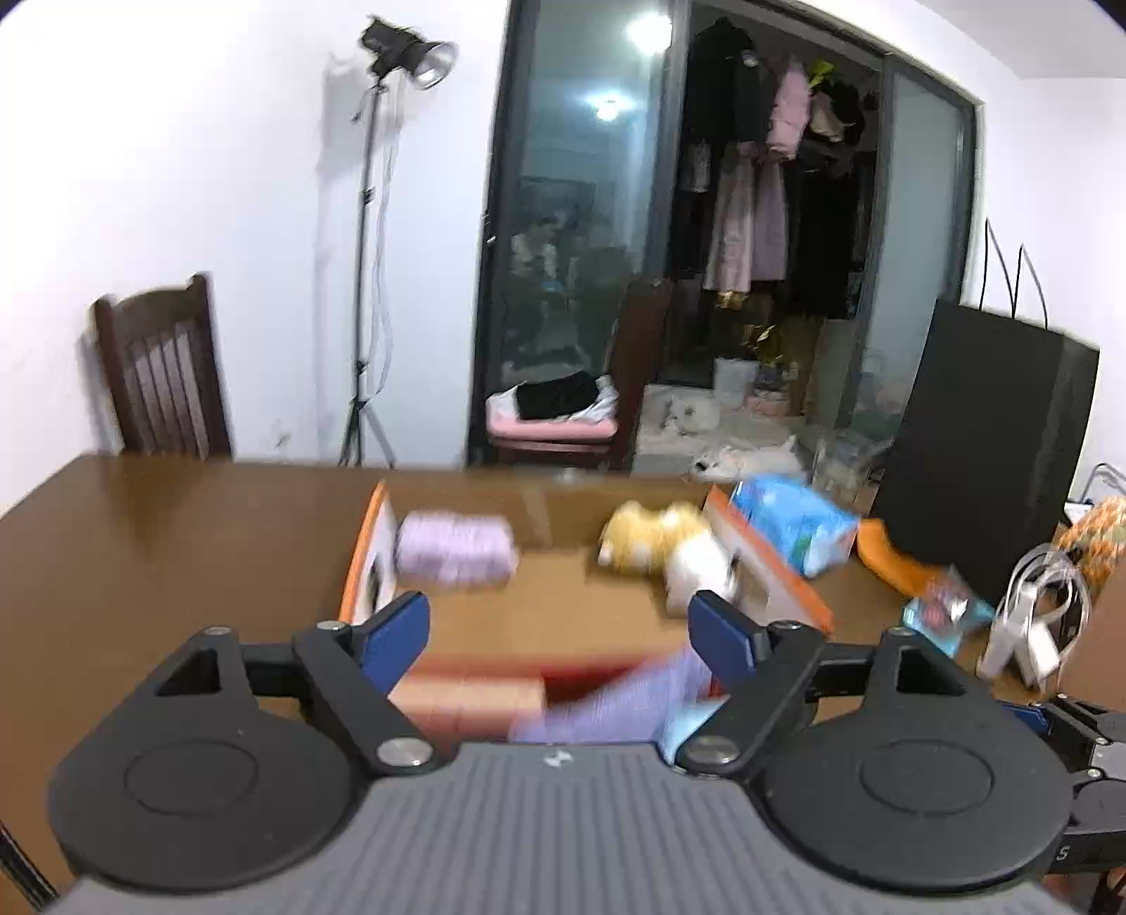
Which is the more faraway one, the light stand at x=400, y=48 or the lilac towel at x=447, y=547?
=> the light stand
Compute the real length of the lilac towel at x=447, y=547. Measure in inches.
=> around 4.0 in
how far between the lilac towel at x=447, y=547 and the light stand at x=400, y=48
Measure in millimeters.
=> around 1530 mm
